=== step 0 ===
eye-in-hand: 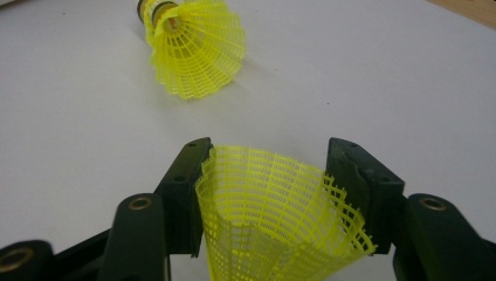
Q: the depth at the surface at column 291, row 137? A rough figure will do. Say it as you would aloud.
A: seventeen centimetres
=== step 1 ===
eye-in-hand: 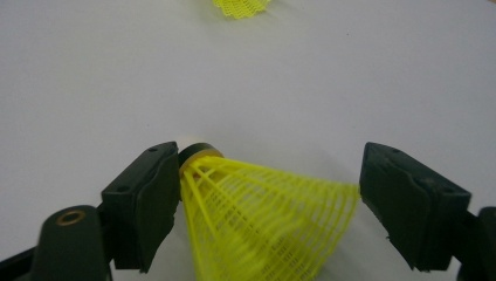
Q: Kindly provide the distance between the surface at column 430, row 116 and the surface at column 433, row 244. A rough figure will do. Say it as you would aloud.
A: thirteen centimetres
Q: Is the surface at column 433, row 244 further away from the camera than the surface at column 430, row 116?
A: no
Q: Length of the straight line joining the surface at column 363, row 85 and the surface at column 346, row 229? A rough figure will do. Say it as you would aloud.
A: eleven centimetres
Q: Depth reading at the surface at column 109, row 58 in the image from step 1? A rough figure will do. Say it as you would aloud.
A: seventeen centimetres
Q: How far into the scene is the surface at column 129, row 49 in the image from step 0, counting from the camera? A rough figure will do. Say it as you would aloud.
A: twenty-one centimetres
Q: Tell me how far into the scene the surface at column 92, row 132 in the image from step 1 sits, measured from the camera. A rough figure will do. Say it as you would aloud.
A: fourteen centimetres
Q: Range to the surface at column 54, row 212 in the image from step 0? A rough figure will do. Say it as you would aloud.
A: fourteen centimetres
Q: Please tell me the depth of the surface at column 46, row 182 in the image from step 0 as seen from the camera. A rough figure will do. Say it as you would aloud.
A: fifteen centimetres
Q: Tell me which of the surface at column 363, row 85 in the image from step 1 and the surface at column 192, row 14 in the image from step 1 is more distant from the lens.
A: the surface at column 192, row 14 in the image from step 1
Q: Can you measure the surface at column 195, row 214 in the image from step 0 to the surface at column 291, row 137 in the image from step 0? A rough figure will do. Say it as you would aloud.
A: eleven centimetres
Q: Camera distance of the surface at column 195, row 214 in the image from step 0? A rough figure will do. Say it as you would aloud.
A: seven centimetres
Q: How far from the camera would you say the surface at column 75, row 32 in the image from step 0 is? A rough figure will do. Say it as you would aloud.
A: twenty-two centimetres
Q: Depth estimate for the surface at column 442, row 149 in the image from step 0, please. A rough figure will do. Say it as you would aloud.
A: seventeen centimetres
